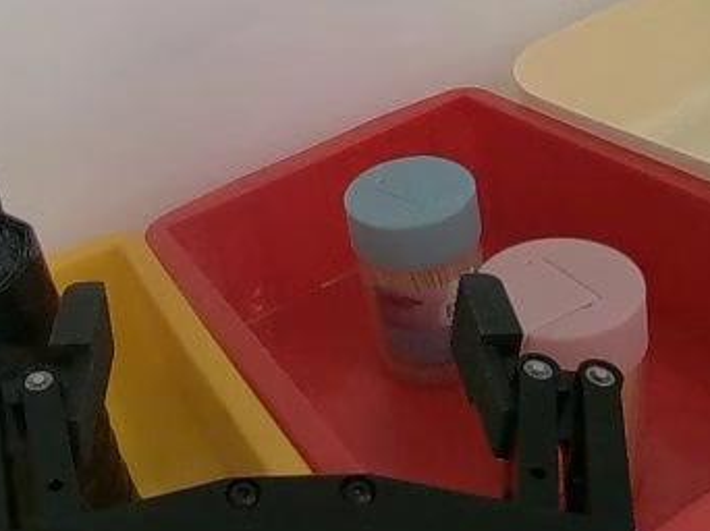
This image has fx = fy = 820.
Q: What's the distance to pixel 42,214 from the camera position? No need to be exact.
A: Approx. 36 cm
Q: What's the distance to pixel 677,94 from the camera position? No need to be exact.
A: Approx. 51 cm
Q: Is pixel 212,272 more than 30 cm from where the picture was taken?
A: Yes
Q: Say how far pixel 677,94 is from pixel 594,343. No need to be exact.
A: Approx. 33 cm
Q: How far back from the lens is pixel 451,65? No need to be exact.
A: Approx. 46 cm
Q: Distance of pixel 65,94 from the lens? No need to be exact.
A: Approx. 34 cm
